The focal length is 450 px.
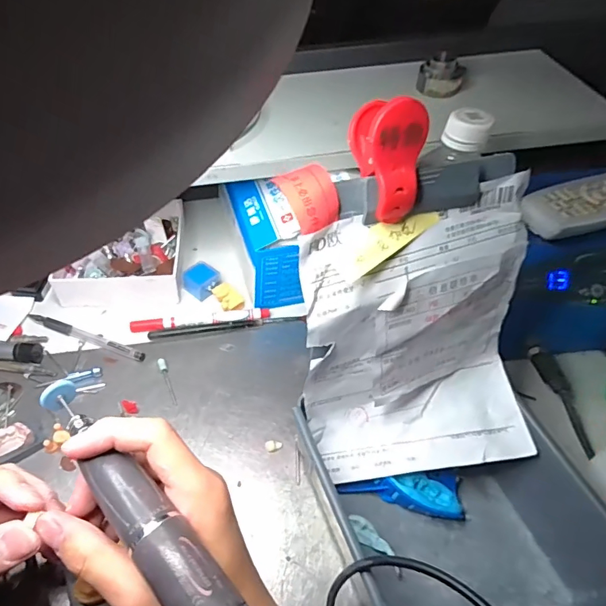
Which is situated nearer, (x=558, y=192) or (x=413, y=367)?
(x=413, y=367)

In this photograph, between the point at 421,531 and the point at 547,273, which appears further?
the point at 547,273

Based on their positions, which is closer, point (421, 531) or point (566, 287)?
point (421, 531)

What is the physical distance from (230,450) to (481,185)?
0.251 m

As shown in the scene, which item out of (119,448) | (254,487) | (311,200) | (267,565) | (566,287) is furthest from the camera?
(566,287)

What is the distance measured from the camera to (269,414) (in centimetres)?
37.6

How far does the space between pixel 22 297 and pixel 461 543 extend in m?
0.454

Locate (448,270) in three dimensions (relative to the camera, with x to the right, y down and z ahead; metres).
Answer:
(0.082, -0.017, 0.293)

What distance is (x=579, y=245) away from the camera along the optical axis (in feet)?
1.419

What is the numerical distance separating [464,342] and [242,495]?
0.195m

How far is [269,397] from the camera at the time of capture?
38.6 cm

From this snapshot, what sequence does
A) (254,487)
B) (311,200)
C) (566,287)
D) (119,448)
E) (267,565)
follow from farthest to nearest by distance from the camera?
(566,287) → (254,487) → (267,565) → (311,200) → (119,448)

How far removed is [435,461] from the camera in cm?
33.0

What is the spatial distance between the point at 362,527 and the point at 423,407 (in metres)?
0.097

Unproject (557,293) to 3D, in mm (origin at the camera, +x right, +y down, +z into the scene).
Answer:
(205, -5, 426)

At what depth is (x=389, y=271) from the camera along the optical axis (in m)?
0.279

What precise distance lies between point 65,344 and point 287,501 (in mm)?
259

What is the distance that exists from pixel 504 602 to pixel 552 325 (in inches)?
8.92

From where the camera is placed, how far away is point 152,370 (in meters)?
0.396

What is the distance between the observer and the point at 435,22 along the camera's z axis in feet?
5.011

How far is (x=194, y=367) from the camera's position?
40.2 centimetres

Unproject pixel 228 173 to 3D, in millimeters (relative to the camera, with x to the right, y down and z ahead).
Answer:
(-66, -107, 386)

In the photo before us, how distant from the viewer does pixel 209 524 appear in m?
0.191
